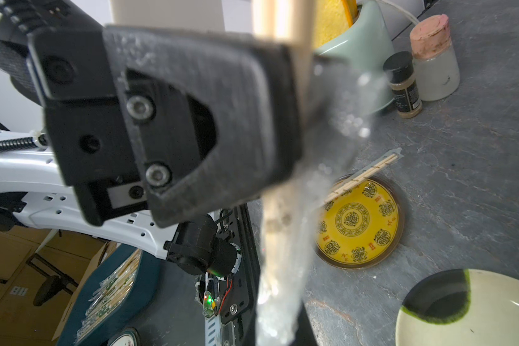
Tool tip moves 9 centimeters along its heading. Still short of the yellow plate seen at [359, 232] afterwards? yep
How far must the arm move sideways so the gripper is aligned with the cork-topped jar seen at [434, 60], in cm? 24.1 centimeters right, roughly.
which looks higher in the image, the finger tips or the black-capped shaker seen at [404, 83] The black-capped shaker seen at [404, 83] is higher in the image.
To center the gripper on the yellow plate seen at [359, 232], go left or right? Right, that's it.
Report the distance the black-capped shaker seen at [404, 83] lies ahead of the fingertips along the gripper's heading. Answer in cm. Approx. 29.3 centimeters.
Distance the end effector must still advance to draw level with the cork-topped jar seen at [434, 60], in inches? It's 11.8 inches.
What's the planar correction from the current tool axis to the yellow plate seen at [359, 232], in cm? Shift 12.5 centimeters right and 13.2 centimeters down.
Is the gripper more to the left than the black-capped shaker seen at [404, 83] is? yep
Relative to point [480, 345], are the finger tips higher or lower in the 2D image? In the 2D image, the finger tips appear higher than point [480, 345].
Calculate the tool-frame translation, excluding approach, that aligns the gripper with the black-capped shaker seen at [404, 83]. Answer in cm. Shift 20.0 centimeters right and 5.8 centimeters up.
